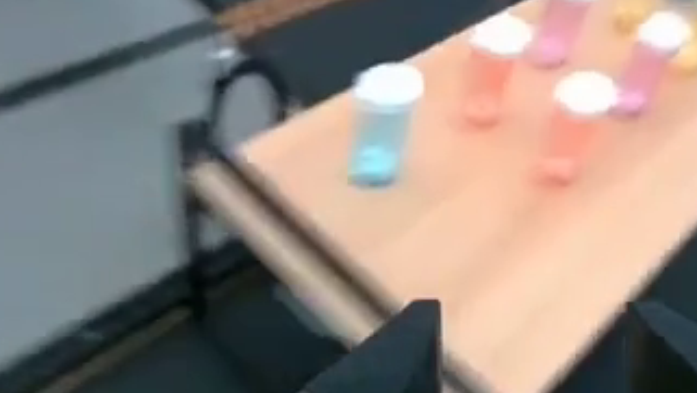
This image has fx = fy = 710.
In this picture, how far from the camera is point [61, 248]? 151.8 cm.
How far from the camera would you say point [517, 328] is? 31.9 cm.
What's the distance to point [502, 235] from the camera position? 35.3 cm.
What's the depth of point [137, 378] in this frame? 44.6 cm.
